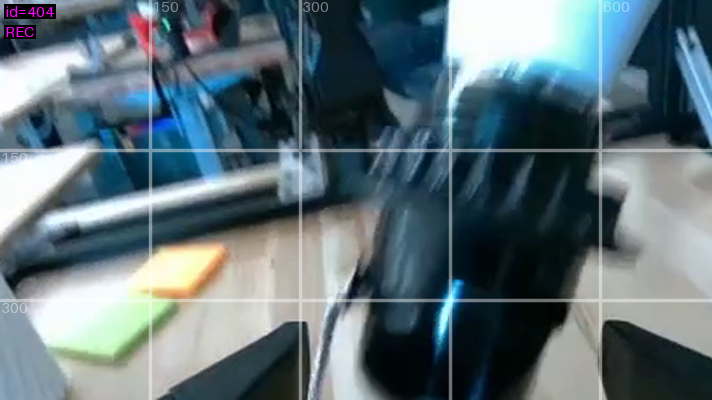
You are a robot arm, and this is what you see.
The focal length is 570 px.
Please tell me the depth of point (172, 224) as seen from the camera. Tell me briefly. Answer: About 631mm from the camera.
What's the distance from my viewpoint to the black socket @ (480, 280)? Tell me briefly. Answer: Around 102mm.
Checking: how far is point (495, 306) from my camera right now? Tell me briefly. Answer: Point (495, 306) sits about 102mm away.
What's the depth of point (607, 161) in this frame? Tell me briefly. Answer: Estimated at 590mm.
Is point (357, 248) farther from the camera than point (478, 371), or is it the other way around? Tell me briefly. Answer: I think point (357, 248).
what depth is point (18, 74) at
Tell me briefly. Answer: About 2715mm from the camera.
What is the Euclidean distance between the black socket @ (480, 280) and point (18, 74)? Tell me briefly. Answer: I'd say 3071mm.
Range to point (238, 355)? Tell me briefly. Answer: 88mm.
